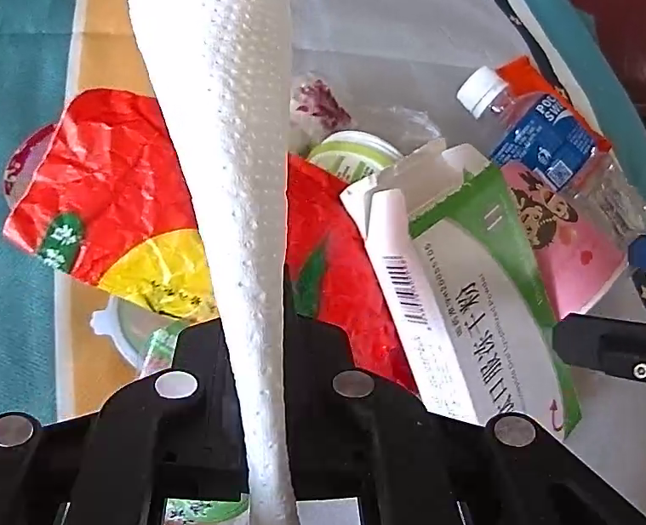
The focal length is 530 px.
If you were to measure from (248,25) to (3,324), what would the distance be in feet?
0.587

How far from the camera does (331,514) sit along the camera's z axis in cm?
21.6

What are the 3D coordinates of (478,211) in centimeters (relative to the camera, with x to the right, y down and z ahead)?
(6.3, -1.9, 20.5)

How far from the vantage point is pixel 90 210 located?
0.166 metres

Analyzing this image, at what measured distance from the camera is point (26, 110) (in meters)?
0.235

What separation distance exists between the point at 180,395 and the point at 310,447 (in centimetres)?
2.3

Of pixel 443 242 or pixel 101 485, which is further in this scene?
pixel 443 242

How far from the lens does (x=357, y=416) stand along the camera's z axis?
0.276ft

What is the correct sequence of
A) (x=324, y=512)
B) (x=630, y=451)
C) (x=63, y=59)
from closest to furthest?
(x=324, y=512) → (x=63, y=59) → (x=630, y=451)

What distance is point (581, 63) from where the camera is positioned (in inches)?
17.07

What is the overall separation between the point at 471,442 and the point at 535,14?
492 mm

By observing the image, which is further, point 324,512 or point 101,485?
point 324,512

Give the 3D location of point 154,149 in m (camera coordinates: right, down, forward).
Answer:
(-0.060, -0.039, 0.176)

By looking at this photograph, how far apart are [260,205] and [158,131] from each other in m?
0.111

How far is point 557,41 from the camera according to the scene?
17.27 inches

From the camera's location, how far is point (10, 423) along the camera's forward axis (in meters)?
0.069

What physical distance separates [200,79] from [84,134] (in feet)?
0.352

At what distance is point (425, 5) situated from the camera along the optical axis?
1.268 feet

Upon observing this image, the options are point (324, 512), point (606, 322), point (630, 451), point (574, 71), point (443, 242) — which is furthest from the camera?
point (574, 71)

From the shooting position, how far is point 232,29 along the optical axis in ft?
0.290

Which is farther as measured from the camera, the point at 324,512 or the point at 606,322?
the point at 324,512

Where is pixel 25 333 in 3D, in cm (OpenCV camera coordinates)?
(-12.5, 3.6, 19.8)

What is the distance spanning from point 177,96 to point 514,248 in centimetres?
17.2
